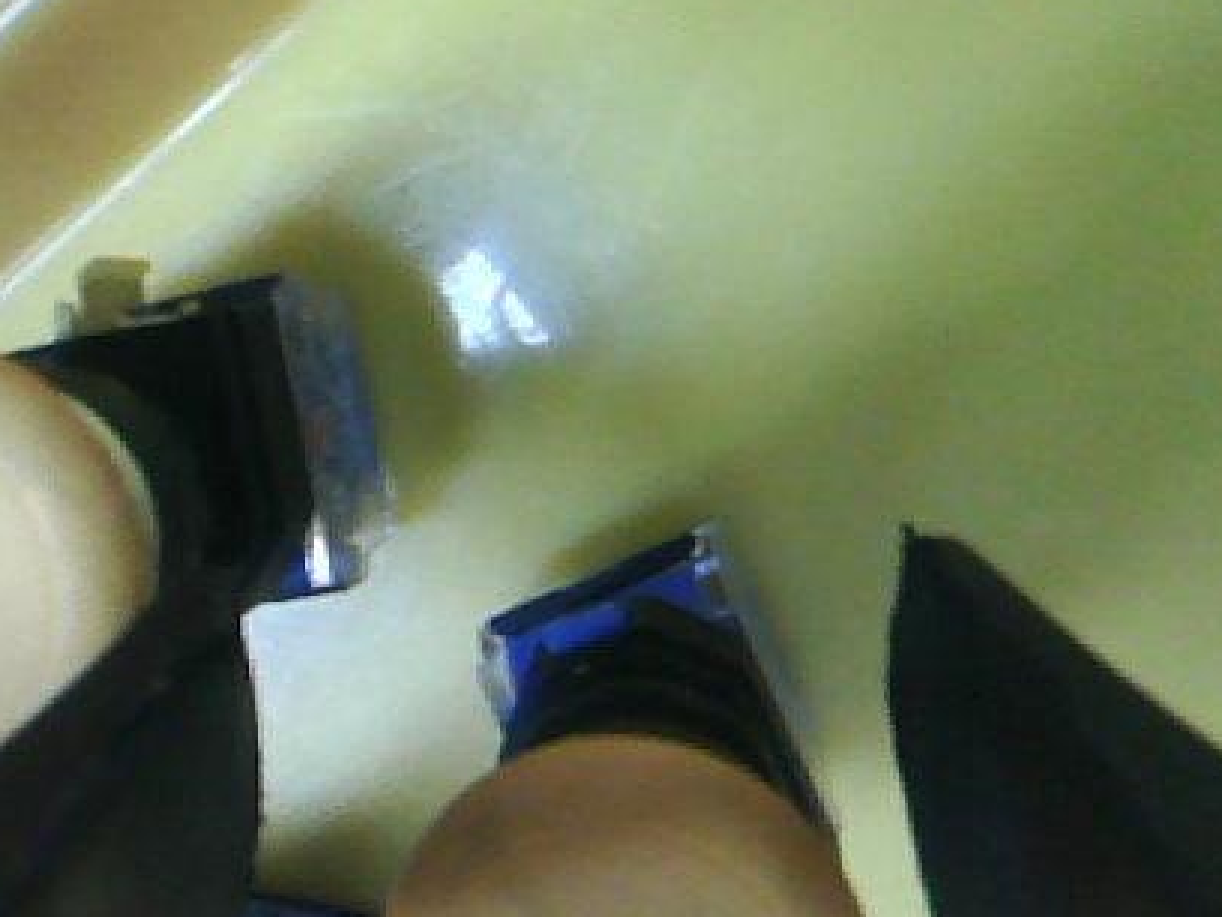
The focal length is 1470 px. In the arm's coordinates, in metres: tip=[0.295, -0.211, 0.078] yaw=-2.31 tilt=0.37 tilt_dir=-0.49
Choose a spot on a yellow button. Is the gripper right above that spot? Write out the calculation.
Yellow button: pixel (627, 843)
Going straight down, the gripper lands at: (642, 524)
Gap right in the picture ≈ 0.003 m
Gap up in the picture ≈ -0.011 m
Picture right, in the arm's axes = (cos(yaw), sin(yaw)) = (cos(-2.31), sin(-2.31)) = (-0.674, -0.739)
Picture up, in the arm's axes = (-sin(yaw), cos(yaw)) = (0.739, -0.674)
Move = gap right × picture right + gap up × picture up = 0.003 × (-0.674, -0.739) + (-0.011) × (0.739, -0.674) = (-0.010, 0.005) m
Goal = tip + move = (0.295, -0.211) + (-0.010, 0.005) = (0.285, -0.206) m
Distance to move = √((-0.010)² + 0.005²) = 0.011 m
Lined up (within 0.02 m)? 0.011 < 0.02, so yes
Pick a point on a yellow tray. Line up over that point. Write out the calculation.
Yellow tray: pixel (956, 31)
Going straight down, the gripper lands at: (642, 524)
Gap right in the picture ≈ 0.039 m
Gap up in the picture ≈ 0.058 m
Picture right, in the arm's axes = (cos(yaw), sin(yaw)) = (cos(-2.31), sin(-2.31)) = (-0.674, -0.739)
Picture up, in the arm's axes = (-sin(yaw), cos(yaw)) = (0.739, -0.674)
Move = gap right × picture right + gap up × picture up = 0.039 × (-0.674, -0.739) + 0.058 × (0.739, -0.674) = (0.017, -0.068) m
Goal = tip + move = (0.295, -0.211) + (0.017, -0.068) = (0.312, -0.279) m
Distance to move = √(0.017² + (-0.068)²) = 0.070 m
Already lined up (within 0.02 m)? 0.070 ≥ 0.02, so no
